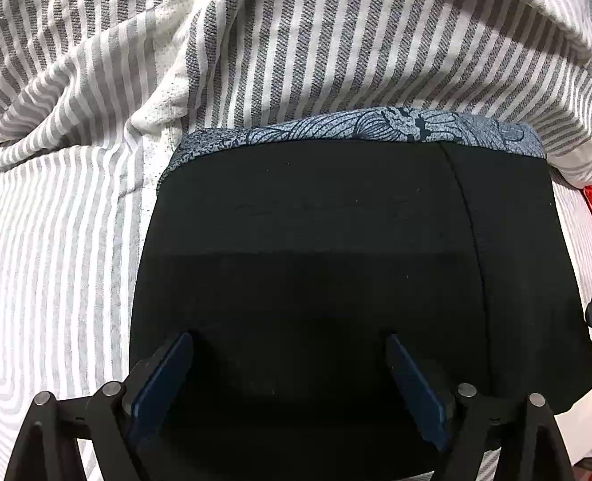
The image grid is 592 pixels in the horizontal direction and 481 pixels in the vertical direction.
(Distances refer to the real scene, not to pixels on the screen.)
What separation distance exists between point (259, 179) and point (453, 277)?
0.336 ft

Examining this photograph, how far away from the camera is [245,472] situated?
0.08 metres

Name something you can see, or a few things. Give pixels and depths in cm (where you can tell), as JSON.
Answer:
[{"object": "blue patterned waistband", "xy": [376, 130], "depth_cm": 13.5}, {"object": "black pants", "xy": [331, 274], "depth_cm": 11.4}, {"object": "rumpled grey-striped duvet", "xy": [242, 43], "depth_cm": 15.1}, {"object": "striped bed sheet", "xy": [43, 265]}]

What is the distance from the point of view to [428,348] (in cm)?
9.9

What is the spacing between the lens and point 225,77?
172 millimetres

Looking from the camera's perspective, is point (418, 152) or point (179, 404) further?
point (418, 152)

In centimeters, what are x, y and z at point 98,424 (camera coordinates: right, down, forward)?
(-5.2, 4.8, 4.5)

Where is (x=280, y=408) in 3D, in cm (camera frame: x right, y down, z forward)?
(-0.6, 6.6, 9.4)

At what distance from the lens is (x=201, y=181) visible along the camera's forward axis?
5.32 inches

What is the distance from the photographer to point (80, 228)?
0.551ft

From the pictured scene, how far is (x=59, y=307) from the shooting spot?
144 mm

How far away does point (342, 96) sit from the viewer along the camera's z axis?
0.18 metres

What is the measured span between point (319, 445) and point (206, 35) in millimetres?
225

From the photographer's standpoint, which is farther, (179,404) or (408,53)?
(408,53)

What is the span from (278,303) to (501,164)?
150 millimetres

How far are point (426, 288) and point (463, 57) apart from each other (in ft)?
0.56

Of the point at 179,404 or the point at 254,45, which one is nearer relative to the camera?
the point at 179,404

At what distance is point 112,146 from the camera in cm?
19.1
